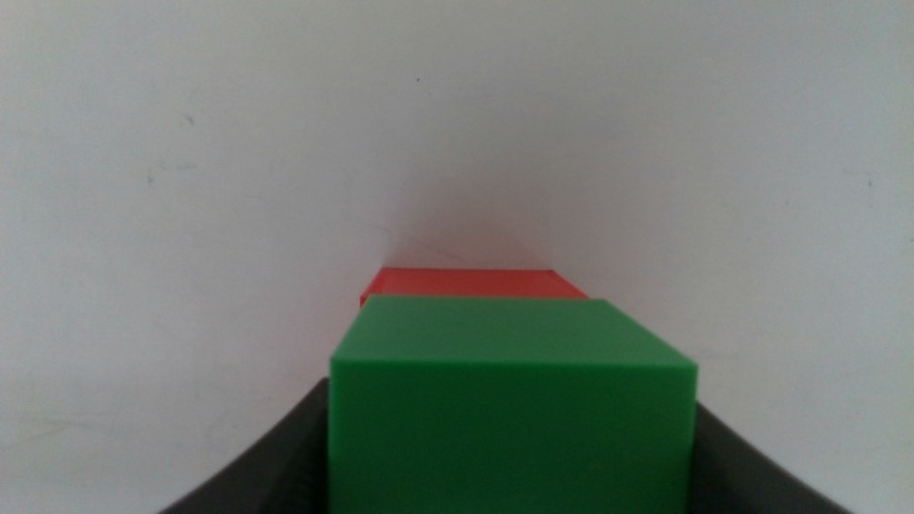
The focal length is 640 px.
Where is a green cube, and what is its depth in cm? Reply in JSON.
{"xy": [514, 414], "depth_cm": 9.6}
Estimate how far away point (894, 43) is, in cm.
18.0
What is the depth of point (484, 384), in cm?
9.6
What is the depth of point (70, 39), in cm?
16.9
